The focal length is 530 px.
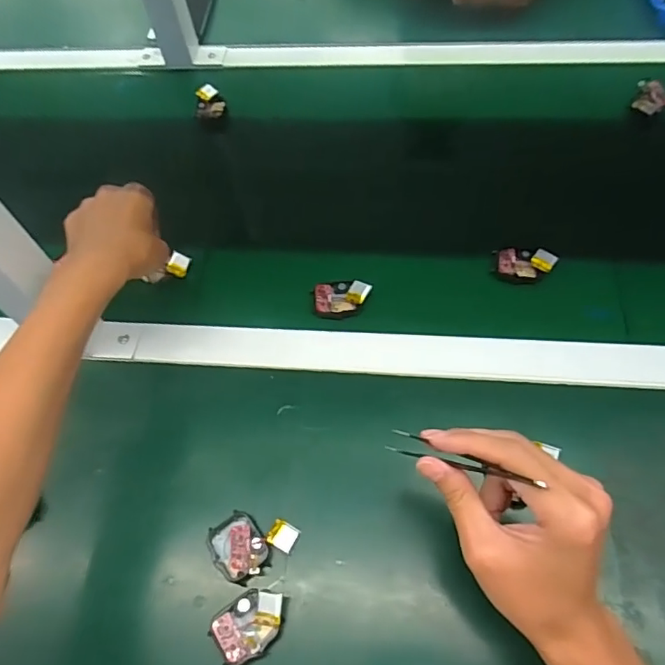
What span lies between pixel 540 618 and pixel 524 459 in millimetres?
90

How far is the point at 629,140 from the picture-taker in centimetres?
93.8

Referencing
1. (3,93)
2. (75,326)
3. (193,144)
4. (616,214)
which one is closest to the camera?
(75,326)

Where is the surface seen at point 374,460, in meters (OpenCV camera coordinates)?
(0.035, 0.106, 0.438)

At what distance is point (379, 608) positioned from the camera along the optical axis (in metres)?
0.377

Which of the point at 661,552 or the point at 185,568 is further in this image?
the point at 185,568

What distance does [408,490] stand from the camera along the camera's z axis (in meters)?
0.422

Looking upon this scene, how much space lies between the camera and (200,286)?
53.2cm

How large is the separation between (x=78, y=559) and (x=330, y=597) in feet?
0.692

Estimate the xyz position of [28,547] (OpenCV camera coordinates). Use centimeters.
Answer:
(-24.3, 17.1, 42.2)

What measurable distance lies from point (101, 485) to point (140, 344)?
0.424 ft

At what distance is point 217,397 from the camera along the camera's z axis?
0.472 meters

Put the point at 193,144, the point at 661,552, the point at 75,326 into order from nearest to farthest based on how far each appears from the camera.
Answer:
the point at 75,326 → the point at 661,552 → the point at 193,144

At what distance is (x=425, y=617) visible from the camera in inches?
14.78

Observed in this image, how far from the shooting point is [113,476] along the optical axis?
0.454 meters

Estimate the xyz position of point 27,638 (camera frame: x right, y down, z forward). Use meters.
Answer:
(-0.233, 0.233, 0.404)

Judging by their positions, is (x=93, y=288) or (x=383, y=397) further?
(x=383, y=397)

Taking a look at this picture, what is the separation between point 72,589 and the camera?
42.3 centimetres

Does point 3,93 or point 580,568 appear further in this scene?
point 3,93

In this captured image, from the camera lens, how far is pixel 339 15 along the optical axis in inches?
31.24

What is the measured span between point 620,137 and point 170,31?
77.1 centimetres

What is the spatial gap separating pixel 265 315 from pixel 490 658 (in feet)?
1.071

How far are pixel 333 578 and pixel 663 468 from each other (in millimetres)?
276
